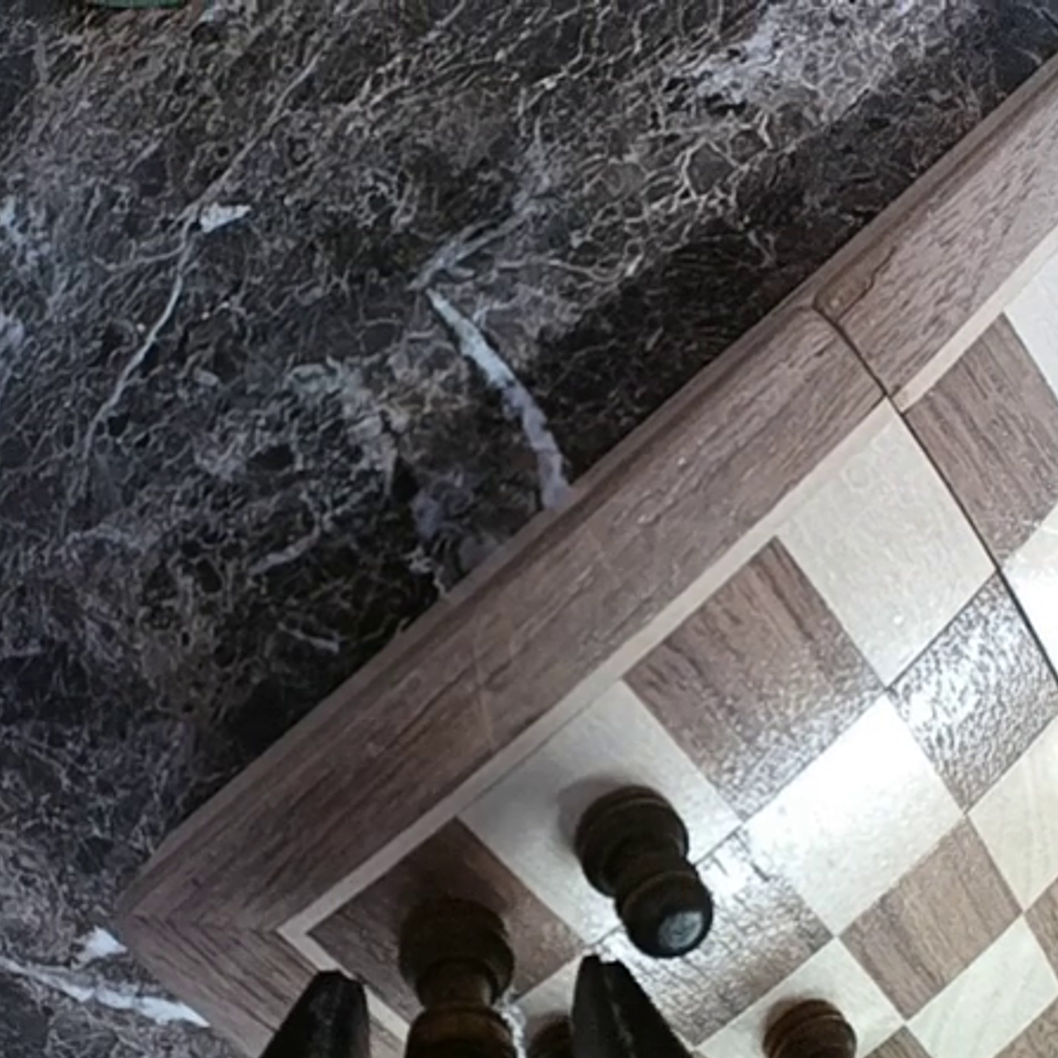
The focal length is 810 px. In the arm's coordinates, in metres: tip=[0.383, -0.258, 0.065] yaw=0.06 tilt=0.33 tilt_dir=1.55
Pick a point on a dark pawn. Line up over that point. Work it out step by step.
Dark pawn: at (633, 839)
Going straight down, the gripper lands at: (473, 1001)
Gap right in the image ~ 0.022 m
Gap up in the image ~ 0.017 m
Image right, in the arm's axes = (cos(yaw), sin(yaw)) = (cos(0.06), sin(0.06)) = (0.998, 0.060)
Image up, in the arm's axes = (-sin(yaw), cos(yaw)) = (-0.060, 0.998)
Move = gap right * image right + gap up * image up = 0.022 * (0.998, 0.060) + 0.017 * (-0.060, 0.998) = (0.021, 0.018) m
Target = tip + move = (0.383, -0.258) + (0.021, 0.018) = (0.404, -0.240) m
Distance to move = sqrt(0.021**2 + 0.018**2) = 0.028 m
Lined up already (within 0.02 m)? 0.028 >= 0.02, so no
